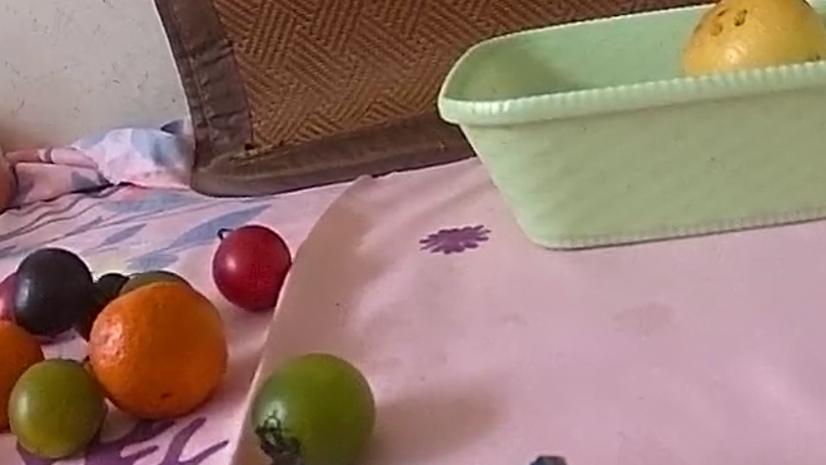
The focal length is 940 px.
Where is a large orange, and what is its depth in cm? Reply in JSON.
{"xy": [157, 339], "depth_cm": 24.5}
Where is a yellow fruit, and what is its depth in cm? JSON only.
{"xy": [761, 28], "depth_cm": 34.5}
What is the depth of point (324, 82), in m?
0.52
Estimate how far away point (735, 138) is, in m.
0.27
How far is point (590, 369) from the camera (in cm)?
23.5
